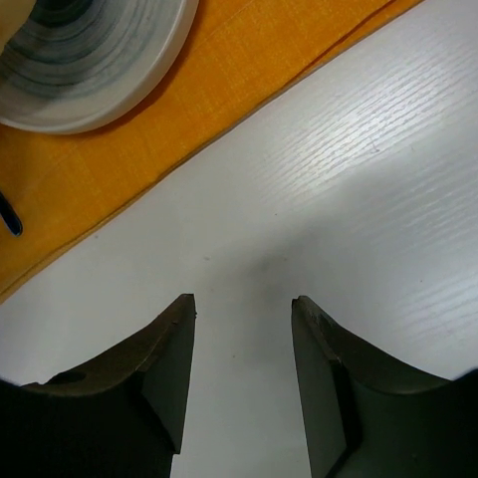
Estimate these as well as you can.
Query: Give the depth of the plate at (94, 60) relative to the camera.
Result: Approx. 223 mm
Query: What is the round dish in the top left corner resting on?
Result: It is resting on an orange cloth.
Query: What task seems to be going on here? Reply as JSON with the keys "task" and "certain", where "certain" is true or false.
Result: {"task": "handling tableware on a table", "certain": false}
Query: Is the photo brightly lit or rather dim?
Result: Rather dim
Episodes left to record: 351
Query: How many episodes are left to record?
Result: 351 episodes
